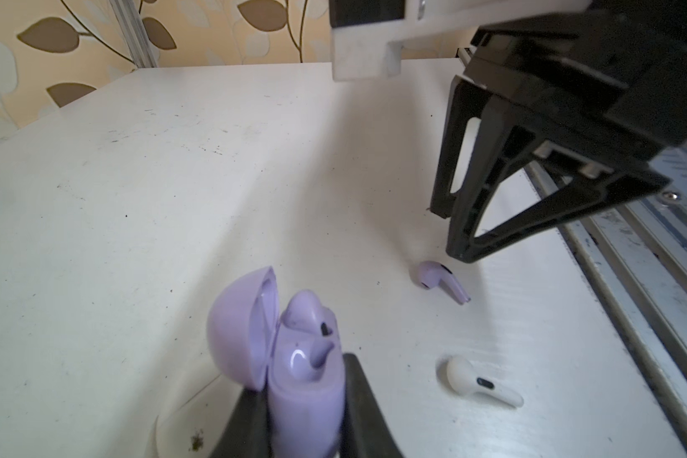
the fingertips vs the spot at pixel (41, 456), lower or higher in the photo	higher
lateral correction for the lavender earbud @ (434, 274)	right
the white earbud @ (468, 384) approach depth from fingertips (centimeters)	2.1
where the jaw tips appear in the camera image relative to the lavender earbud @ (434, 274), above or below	below
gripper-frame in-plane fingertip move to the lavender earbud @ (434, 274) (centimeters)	right: 7.9, then down: 2.4
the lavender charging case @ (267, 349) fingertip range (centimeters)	1.9
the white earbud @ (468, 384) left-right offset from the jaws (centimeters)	right: 7.6
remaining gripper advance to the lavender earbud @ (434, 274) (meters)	0.075
